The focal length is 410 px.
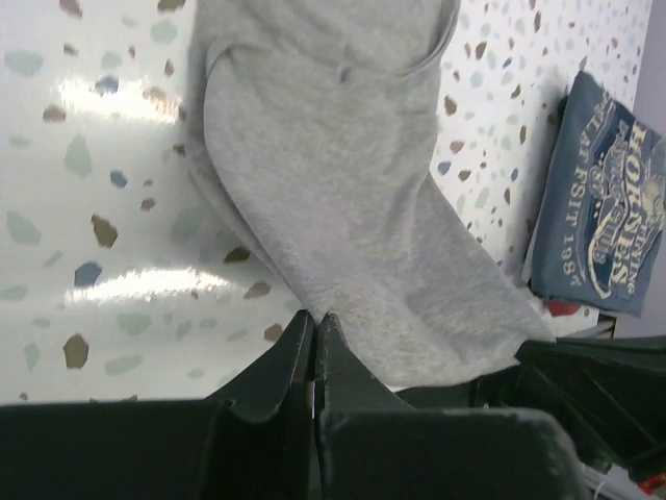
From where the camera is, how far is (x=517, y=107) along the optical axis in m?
0.440

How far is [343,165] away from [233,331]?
0.146 metres

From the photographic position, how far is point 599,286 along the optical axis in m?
0.475

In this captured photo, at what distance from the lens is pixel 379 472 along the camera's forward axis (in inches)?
1.19

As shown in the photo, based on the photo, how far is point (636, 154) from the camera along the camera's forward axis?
0.514 metres

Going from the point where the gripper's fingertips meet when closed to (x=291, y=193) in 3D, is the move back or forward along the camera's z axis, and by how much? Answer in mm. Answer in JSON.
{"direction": "forward", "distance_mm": 127}

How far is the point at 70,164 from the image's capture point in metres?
0.214

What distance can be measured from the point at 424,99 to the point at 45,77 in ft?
0.878

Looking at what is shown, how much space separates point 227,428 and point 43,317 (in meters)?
0.236

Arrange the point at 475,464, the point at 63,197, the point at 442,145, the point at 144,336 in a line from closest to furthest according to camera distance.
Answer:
the point at 475,464 < the point at 63,197 < the point at 144,336 < the point at 442,145

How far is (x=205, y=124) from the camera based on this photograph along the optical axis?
0.239m

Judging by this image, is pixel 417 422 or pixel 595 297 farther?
pixel 595 297

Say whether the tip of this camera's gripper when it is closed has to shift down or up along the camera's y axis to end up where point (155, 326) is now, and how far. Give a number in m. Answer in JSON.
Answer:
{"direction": "down", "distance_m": 0.022}

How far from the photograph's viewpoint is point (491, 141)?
1.387 feet

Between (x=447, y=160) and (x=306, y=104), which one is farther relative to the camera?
(x=447, y=160)

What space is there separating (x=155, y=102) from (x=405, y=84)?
0.636ft

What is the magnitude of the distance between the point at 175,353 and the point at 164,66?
0.177 metres

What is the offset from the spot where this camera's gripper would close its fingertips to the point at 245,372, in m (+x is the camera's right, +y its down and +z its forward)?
(-0.013, 0.002, -0.058)

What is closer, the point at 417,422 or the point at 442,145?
the point at 417,422

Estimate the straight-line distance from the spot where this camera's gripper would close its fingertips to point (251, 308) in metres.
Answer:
0.154

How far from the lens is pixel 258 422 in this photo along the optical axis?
4.0 centimetres

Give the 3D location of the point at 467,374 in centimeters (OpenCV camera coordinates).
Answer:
(7.4, 7.0, 23.3)

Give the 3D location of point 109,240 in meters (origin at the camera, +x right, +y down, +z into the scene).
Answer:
(-0.132, -0.008, 0.232)

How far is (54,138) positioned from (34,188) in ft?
0.091

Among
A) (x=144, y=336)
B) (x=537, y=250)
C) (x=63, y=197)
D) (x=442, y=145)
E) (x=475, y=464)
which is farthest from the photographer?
(x=537, y=250)

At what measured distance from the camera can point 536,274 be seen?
0.451 meters

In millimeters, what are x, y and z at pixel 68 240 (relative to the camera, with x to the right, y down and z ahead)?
(-149, -7, 220)
